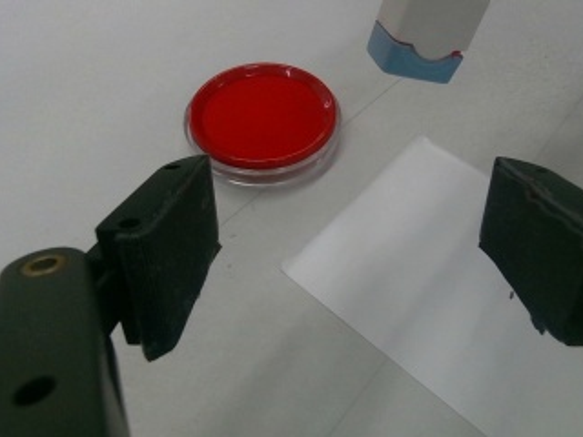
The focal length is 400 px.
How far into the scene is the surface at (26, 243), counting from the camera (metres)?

0.182 m

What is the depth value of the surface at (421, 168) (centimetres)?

20.1 cm

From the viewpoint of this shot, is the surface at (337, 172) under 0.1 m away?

No

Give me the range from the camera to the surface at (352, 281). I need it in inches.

6.6 in

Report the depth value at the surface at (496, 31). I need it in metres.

0.269 m

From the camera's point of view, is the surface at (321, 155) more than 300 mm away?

No

